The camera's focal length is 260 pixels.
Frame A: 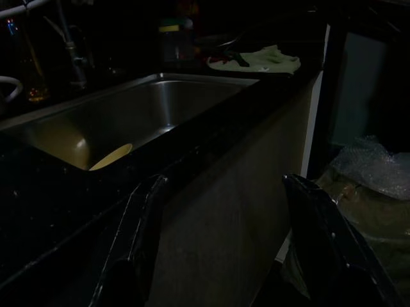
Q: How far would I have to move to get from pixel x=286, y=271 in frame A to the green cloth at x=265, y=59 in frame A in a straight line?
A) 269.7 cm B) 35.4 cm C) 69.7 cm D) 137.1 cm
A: C
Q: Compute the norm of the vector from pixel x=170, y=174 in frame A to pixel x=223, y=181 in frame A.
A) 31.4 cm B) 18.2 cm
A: B
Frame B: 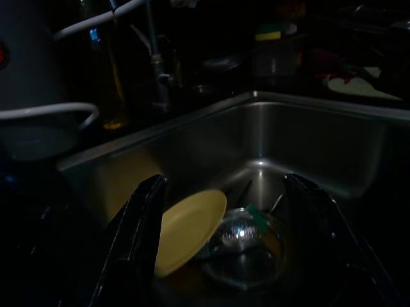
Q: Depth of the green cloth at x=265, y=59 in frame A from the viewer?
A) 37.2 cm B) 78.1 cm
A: B
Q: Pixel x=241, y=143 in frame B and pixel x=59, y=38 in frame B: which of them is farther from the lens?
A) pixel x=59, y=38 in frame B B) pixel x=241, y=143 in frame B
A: B
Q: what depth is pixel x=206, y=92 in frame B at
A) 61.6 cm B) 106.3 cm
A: A
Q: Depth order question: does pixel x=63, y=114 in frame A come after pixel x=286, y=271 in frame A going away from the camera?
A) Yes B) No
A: B
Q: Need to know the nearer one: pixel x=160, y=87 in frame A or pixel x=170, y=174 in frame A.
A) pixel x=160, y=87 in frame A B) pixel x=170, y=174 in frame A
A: B
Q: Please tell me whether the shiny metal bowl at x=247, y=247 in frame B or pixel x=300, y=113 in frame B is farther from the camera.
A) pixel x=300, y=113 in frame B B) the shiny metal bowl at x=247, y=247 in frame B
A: A
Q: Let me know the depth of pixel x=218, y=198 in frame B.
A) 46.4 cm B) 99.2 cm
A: A
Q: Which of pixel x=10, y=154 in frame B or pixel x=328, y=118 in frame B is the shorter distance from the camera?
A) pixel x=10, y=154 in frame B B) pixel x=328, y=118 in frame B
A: A
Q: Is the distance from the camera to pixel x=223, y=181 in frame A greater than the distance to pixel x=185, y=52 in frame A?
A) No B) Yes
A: A
